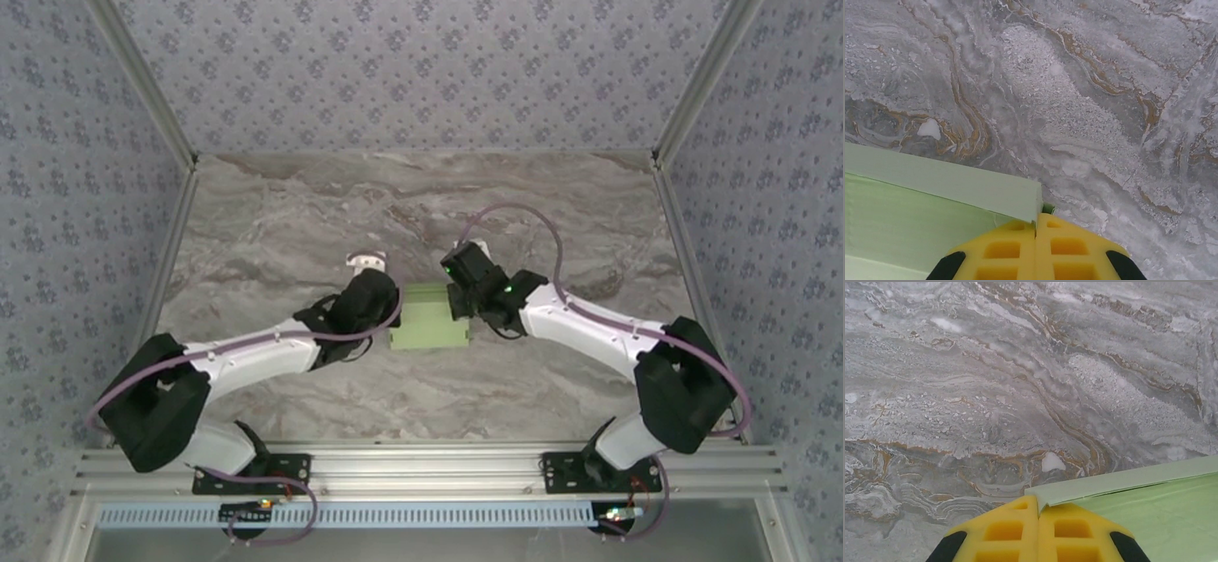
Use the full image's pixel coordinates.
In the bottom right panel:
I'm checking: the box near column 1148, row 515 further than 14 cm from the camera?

No.

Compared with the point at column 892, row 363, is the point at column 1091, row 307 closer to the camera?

No.

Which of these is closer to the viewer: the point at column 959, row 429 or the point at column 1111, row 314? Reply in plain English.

The point at column 959, row 429, it seems.

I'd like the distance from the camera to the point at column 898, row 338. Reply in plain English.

Roughly 22.2 cm from the viewpoint.

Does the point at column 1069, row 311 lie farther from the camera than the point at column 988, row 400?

Yes.

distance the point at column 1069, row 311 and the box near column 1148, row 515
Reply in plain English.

approx 25.7 cm

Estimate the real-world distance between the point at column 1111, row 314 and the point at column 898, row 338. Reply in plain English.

Somewhere around 25.7 cm.

